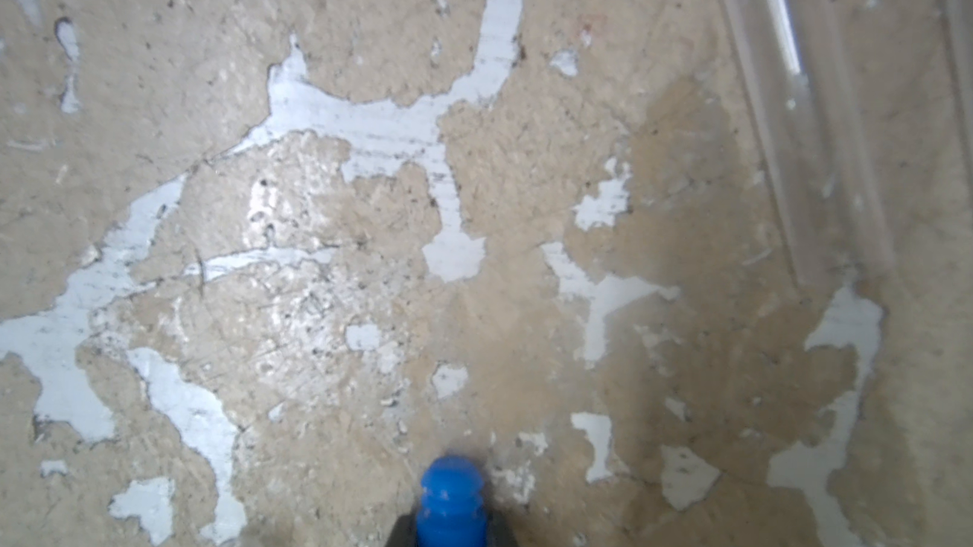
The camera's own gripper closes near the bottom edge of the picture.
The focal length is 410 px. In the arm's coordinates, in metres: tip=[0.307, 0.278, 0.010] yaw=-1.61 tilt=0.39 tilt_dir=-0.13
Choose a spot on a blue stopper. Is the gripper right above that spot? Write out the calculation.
Blue stopper: at (451, 515)
Going straight down, the gripper lands at: (449, 538)
Gap right in the image: about 0.001 m
Gap up in the image: about 0.011 m
Image right, in the arm's axes = (cos(yaw), sin(yaw)) = (cos(-1.61), sin(-1.61)) = (-0.039, -0.999)
Image up, in the arm's axes = (-sin(yaw), cos(yaw)) = (0.999, -0.039)
Move = gap right * image right + gap up * image up = 0.001 * (-0.039, -0.999) + 0.011 * (0.999, -0.039) = (0.011, -0.001) m
Goal = tip + move = (0.307, 0.278) + (0.011, -0.001) = (0.318, 0.277) m
Distance to move = sqrt(0.011^2 + (-0.001)^2) = 0.011 m
Lined up (within 0.02 m)? 0.011 < 0.02, so yes
